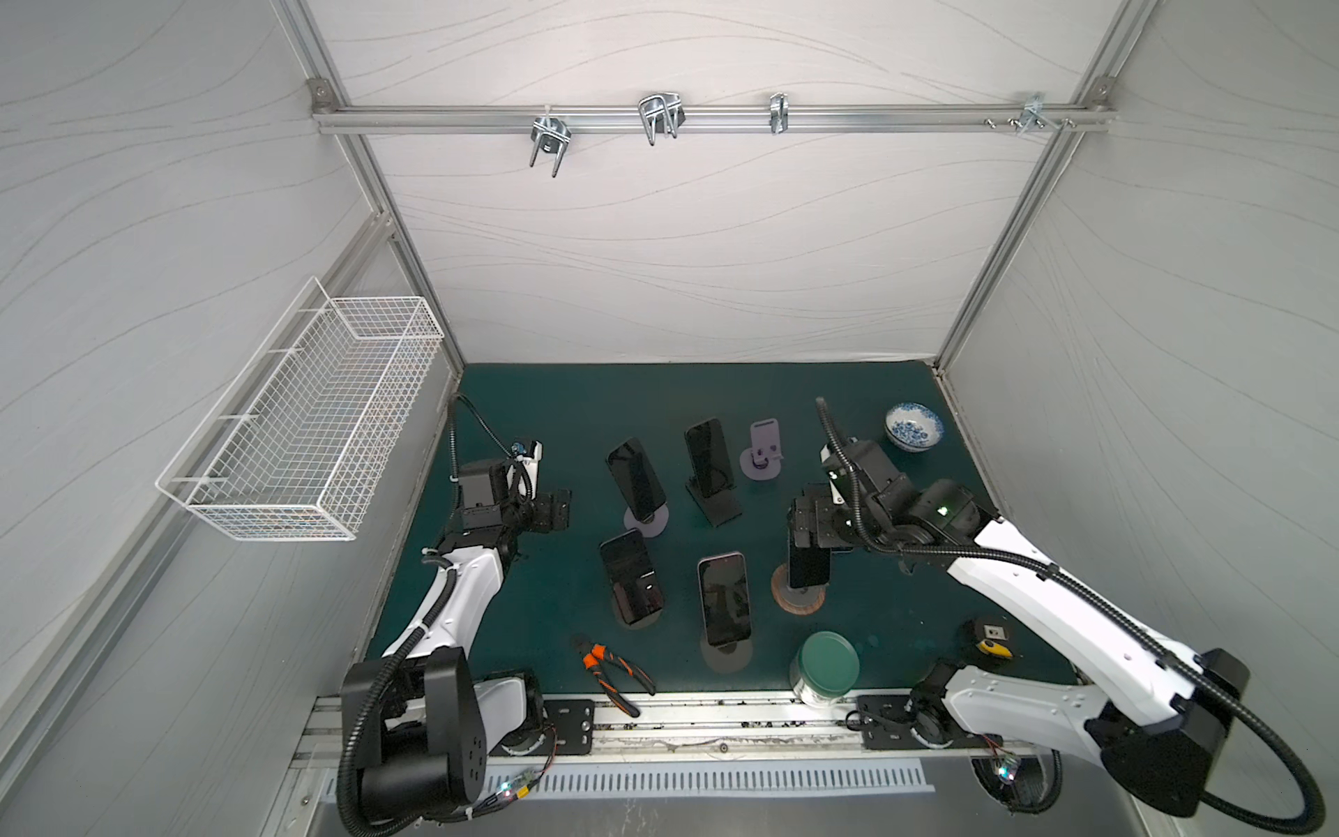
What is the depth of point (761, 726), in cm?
76.6
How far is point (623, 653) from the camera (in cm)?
81.8
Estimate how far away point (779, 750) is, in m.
0.739
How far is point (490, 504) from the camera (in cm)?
67.4
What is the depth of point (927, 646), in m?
0.832
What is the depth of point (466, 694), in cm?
43.4
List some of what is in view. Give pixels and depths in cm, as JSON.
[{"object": "black square phone stand", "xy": [719, 503], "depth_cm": 99.3}, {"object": "green lid jar", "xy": [826, 662], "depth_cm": 71.4}, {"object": "white slotted cable duct", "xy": [832, 775], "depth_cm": 72.1}, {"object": "orange black pliers", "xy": [595, 655], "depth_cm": 81.0}, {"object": "lilac phone stand", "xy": [762, 461], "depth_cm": 100.7}, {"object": "dark stand", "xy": [641, 622], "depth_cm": 80.4}]
